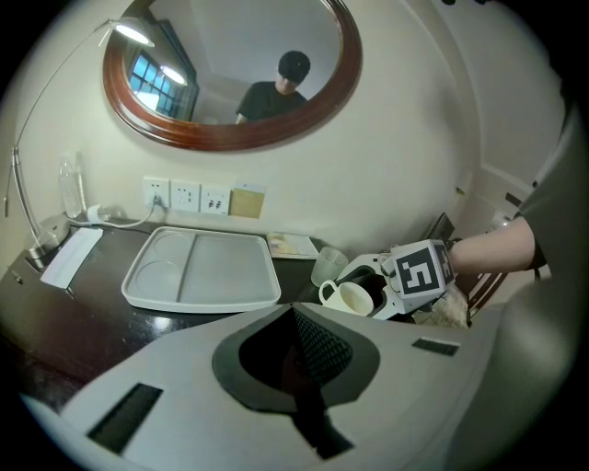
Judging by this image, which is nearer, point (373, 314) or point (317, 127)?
point (373, 314)

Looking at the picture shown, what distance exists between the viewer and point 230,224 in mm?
458

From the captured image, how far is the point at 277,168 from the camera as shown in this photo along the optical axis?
1.356 feet

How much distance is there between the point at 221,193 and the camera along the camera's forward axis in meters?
0.39

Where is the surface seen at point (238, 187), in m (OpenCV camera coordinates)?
(-0.163, -0.142, 0.404)

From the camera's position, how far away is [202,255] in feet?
1.01

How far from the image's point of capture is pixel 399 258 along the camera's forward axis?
0.527 ft

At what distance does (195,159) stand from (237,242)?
0.890ft

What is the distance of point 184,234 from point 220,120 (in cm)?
32.1

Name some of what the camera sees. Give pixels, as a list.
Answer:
- cup [352,298]

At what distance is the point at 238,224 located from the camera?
0.47 metres

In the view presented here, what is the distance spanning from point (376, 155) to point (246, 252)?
632 mm

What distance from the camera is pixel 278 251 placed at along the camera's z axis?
0.43m

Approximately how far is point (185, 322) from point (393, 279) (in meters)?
0.35

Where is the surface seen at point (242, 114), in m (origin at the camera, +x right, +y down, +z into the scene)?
(-0.127, -0.309, 0.286)

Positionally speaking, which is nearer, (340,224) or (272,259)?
(272,259)

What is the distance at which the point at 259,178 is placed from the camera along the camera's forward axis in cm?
41.1

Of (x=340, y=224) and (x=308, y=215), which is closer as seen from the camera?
(x=308, y=215)
